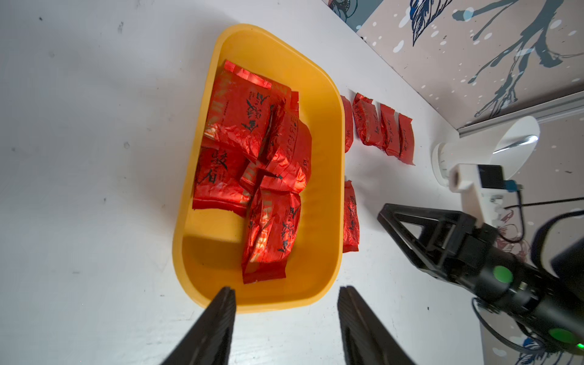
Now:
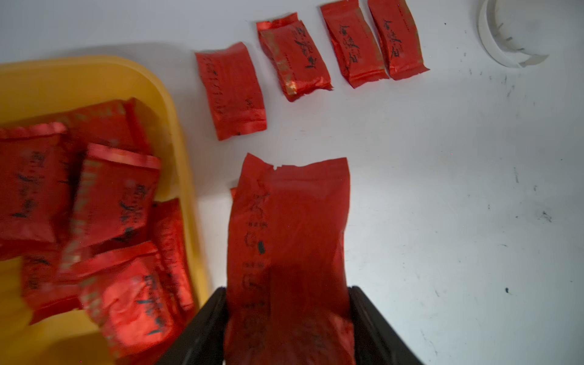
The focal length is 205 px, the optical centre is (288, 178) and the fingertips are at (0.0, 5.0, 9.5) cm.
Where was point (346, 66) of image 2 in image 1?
[386, 142]
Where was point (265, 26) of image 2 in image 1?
[361, 97]
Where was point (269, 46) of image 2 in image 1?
[363, 109]
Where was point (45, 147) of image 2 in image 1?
[264, 94]
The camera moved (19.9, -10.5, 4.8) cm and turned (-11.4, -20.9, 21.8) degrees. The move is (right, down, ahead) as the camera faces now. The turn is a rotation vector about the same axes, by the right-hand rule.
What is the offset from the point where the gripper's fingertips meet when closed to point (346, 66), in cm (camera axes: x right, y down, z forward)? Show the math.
In image 1: (386, 142)
Lens distortion: small
Without the rotation = (386, 142) rotated by (11.4, 20.9, -21.8) degrees = (476, 13)
Shift in x = 476 - 346 = 130 px
Pixels from centre = 476 - 288 = 188 px
Depth = (focal length × move right - pixels from centre × move ahead) / shift = (205 × 19.9 - 188 × 4.8) / 130 = (4079.5 - 902.4) / 130 = 3177.1 / 130 = 24.4 cm
Right of the camera ≈ 7.0 cm
Down from the camera ≈ -12.4 cm
Offset = (right, down, depth) - fingertips = (7.0, -12.4, 24.4) - (0.0, 5.0, 9.5) = (7.0, -17.4, 14.9) cm
Is that point where the fingertips would close? no
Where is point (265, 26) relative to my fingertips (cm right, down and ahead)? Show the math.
In image 1: (361, 97)
Lens distortion: small
Without the rotation = (361, 97) rotated by (11.4, 20.9, -21.8) degrees = (417, -27)
Shift in x = 417 - 265 = 152 px
Pixels from centre = 417 - 288 = 129 px
Depth = (focal length × move right - pixels from centre × move ahead) / shift = (205 × 19.9 - 129 × 4.8) / 152 = (4079.5 - 619.2) / 152 = 3460.3 / 152 = 22.8 cm
Right of the camera ≈ -2.5 cm
Down from the camera ≈ -15.9 cm
Offset = (right, down, depth) - fingertips = (-2.5, -15.9, 22.8) - (0.0, 5.0, 9.5) = (-2.5, -20.9, 13.3) cm
Is that point where the fingertips would close? no
